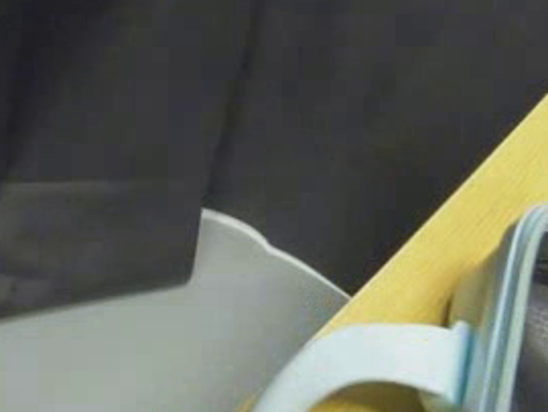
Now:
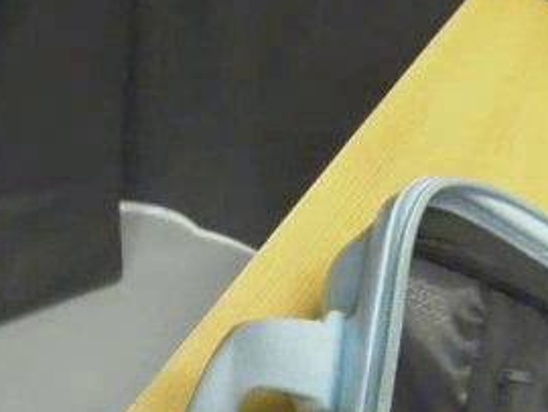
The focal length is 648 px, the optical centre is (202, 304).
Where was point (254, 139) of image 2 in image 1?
[349, 161]
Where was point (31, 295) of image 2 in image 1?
[98, 284]
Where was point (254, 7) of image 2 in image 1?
[377, 28]
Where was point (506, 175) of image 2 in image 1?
out of view
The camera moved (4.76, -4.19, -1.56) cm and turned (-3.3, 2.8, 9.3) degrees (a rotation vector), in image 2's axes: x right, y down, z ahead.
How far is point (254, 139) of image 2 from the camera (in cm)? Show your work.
In image 1: (349, 161)
Lens distortion: too large to triangulate
Estimated depth ~ 89.5 cm
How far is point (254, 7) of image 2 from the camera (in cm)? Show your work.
In image 1: (377, 28)
Lens distortion: too large to triangulate
Estimated depth ~ 70.1 cm
